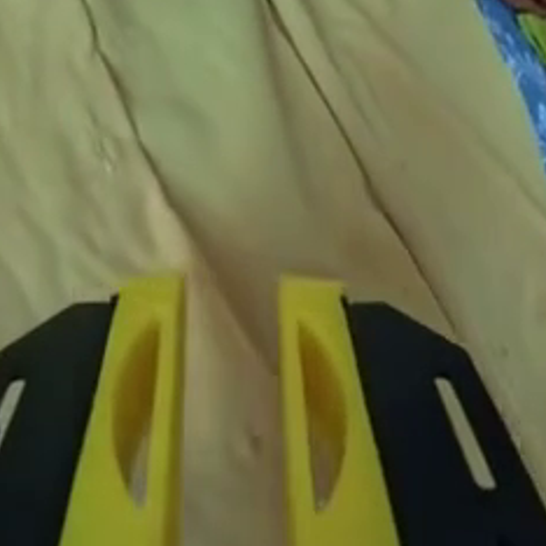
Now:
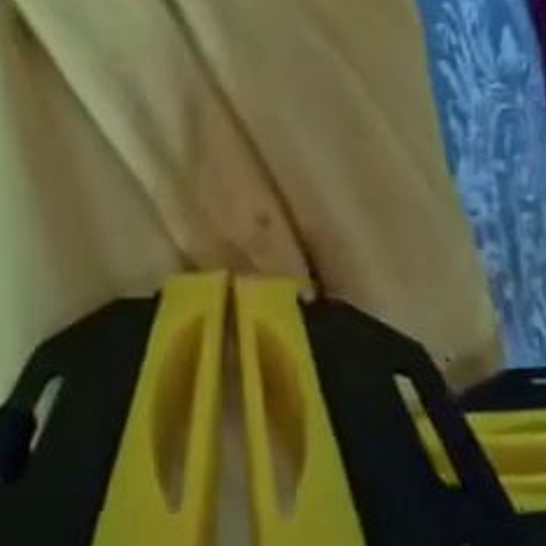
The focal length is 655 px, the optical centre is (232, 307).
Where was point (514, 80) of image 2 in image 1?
out of view
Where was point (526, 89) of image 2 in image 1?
out of view
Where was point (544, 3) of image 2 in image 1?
out of view
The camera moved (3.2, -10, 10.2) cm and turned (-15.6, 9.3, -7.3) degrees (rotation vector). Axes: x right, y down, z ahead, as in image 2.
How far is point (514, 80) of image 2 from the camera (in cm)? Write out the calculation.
In image 1: out of view, so can't triangulate
Depth ~ 41.7 cm
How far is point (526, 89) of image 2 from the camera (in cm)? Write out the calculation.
In image 1: out of view, so can't triangulate
Depth ~ 43.7 cm
